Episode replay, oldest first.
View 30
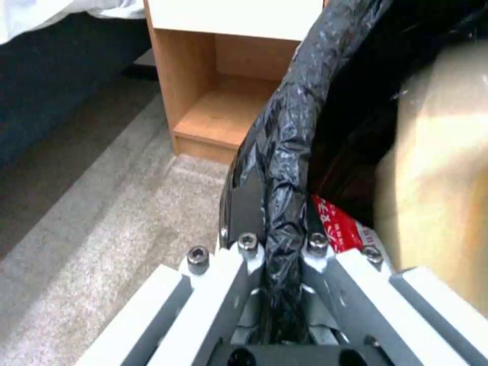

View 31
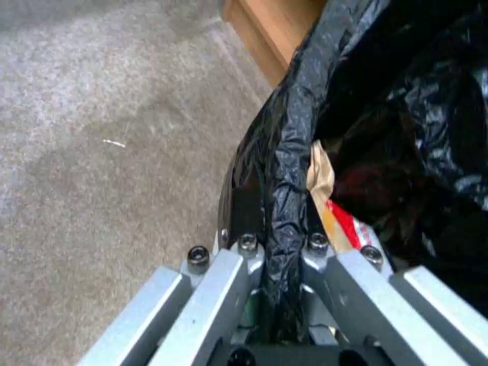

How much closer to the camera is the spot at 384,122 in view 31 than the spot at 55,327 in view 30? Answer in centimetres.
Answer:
23.9 cm
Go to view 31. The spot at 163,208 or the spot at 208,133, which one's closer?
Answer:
the spot at 163,208
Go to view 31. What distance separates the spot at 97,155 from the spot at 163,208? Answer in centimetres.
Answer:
10.8 cm
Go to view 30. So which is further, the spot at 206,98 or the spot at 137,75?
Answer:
the spot at 137,75
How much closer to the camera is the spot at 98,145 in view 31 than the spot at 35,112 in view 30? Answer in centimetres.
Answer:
12.3 cm
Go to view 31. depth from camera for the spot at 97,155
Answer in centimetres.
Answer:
34.8 cm
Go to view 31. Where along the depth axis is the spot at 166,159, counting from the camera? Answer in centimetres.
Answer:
38.8 cm
